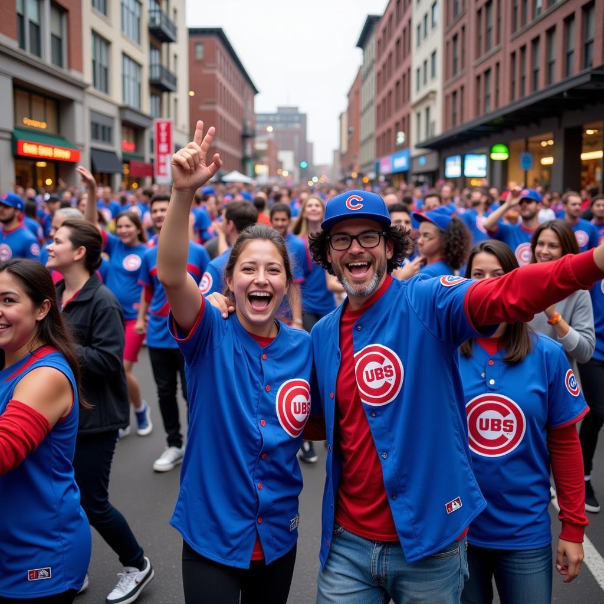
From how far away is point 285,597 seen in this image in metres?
2.51

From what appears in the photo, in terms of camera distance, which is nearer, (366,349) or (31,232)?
(366,349)

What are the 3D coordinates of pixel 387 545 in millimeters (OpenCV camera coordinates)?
(305, 864, 2281)

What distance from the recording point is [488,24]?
3297 centimetres

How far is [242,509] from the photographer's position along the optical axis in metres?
2.35

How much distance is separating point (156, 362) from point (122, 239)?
5.78ft

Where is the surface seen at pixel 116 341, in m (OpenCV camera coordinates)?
(-1.08, 0.23, 3.75)

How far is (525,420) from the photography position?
8.63 feet

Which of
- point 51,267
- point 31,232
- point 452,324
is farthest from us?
point 31,232

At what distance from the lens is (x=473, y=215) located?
30.2 ft

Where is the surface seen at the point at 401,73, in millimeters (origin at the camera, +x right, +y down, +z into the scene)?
(8929, -20535, 57688)

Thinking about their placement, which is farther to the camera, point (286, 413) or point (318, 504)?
point (318, 504)

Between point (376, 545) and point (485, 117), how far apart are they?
89.6 feet

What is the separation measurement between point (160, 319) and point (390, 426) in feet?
13.3

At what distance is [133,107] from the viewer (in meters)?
35.1

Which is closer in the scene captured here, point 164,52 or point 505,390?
point 505,390

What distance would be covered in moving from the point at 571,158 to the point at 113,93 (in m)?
21.9

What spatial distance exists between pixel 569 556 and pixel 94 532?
3.46 meters

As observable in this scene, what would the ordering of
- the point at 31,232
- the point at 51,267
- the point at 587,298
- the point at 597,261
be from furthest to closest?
the point at 31,232 → the point at 587,298 → the point at 51,267 → the point at 597,261

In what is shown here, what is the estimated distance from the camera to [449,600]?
2.27 meters

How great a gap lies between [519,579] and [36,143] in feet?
77.7

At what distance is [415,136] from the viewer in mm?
50438

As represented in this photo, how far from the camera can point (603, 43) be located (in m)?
19.8
